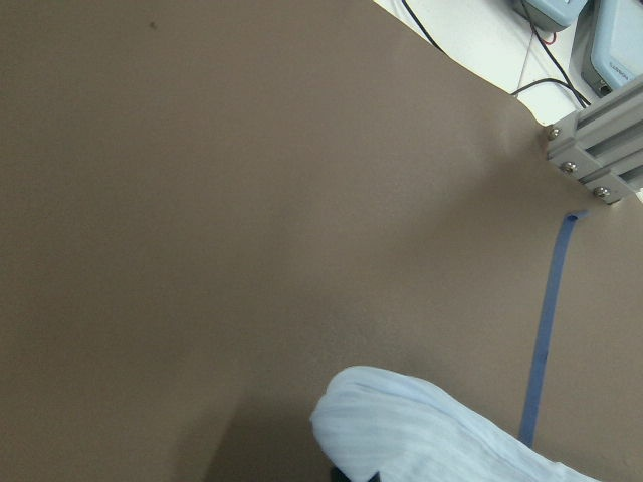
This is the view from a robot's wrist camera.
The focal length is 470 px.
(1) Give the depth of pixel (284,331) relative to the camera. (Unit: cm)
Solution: 21.7 cm
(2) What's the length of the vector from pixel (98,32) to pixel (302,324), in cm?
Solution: 17.1 cm
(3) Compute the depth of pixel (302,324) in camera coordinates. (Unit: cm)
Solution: 22.2 cm
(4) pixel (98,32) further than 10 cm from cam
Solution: yes
